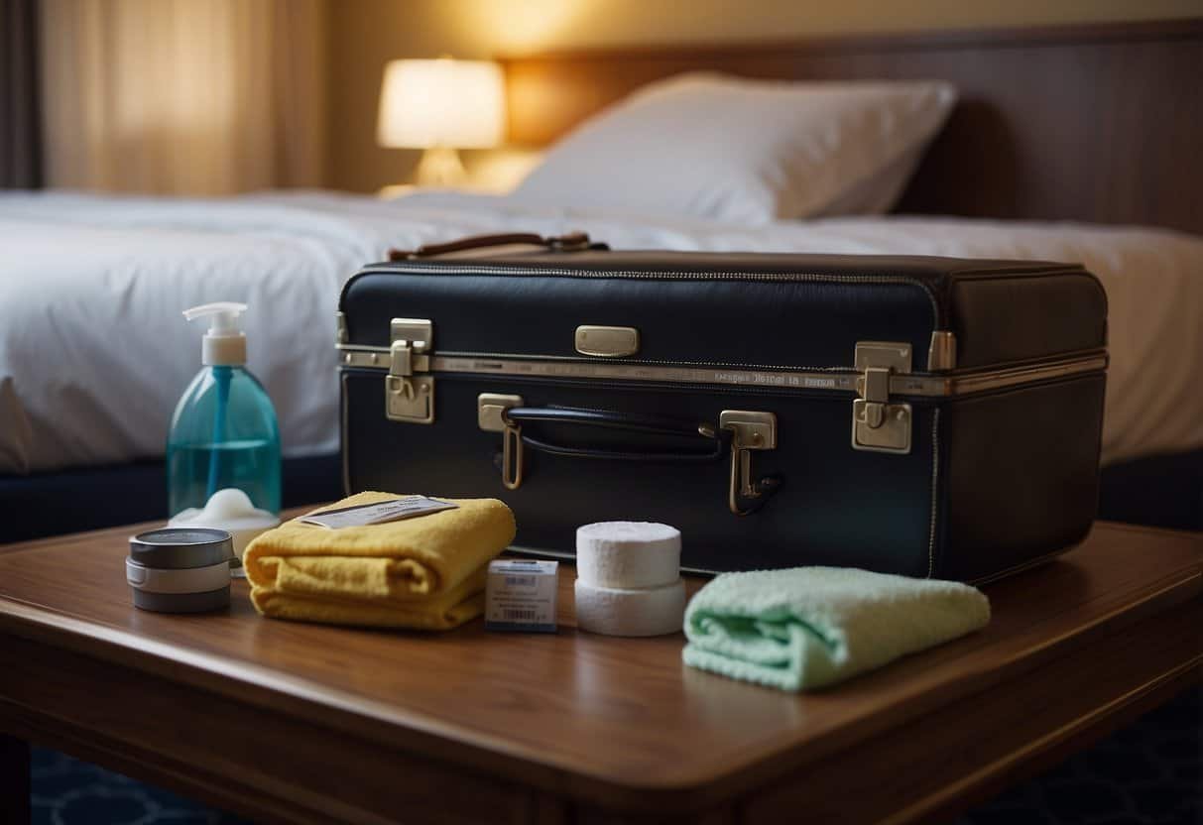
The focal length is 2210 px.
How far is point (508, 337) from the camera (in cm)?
157.7
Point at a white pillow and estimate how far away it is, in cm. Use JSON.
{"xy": [744, 149], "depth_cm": 284.1}
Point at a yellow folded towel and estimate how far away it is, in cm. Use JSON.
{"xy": [380, 565], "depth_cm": 134.2}
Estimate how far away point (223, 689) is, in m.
1.293
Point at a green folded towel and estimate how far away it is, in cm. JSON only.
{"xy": [822, 623], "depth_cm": 125.4}
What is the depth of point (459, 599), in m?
1.379
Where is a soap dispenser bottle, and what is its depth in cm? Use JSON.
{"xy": [223, 425], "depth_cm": 160.9}
